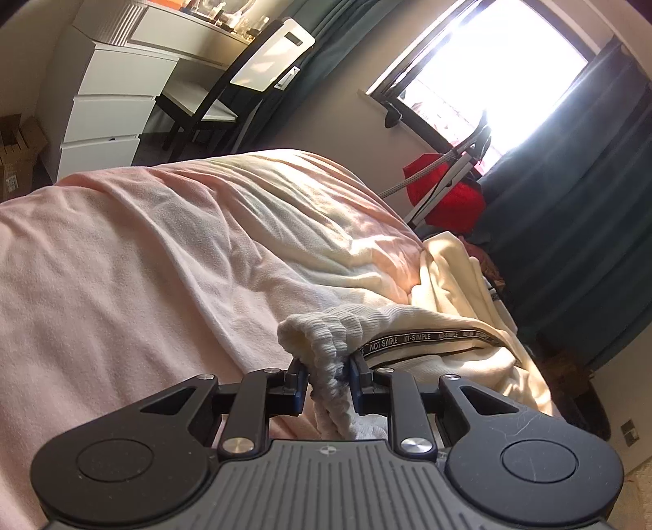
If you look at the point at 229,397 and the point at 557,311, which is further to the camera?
the point at 557,311

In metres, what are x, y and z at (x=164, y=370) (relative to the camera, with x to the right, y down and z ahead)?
(-0.090, 0.047, 0.143)

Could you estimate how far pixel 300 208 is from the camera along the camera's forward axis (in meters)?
0.39

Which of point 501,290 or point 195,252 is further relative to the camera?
point 501,290

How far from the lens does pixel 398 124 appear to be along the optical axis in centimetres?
148.8

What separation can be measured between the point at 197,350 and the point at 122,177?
0.597ft

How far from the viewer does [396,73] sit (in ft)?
4.71

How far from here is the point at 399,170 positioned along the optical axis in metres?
1.57

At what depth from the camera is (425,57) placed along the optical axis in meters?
1.36

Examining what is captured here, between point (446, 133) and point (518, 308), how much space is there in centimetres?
112.5

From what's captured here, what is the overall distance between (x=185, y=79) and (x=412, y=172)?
124.0 centimetres

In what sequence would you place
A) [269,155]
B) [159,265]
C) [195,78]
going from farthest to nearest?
1. [195,78]
2. [269,155]
3. [159,265]

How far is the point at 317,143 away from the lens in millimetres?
1658

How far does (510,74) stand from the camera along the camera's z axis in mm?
1231

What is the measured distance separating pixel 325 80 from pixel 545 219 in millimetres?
1484

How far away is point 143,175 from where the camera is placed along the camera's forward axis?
0.23m

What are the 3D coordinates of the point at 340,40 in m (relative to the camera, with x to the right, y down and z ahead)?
(0.068, -1.373, 1.301)

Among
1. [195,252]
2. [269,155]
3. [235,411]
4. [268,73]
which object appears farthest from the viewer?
[268,73]

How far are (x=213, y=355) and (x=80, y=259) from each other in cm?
10.8

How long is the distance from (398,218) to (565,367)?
1584 mm

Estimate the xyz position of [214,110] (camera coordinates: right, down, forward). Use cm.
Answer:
(-51.8, -78.8, 114.5)

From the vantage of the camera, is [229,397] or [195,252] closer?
[229,397]

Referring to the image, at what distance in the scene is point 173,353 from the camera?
0.15m
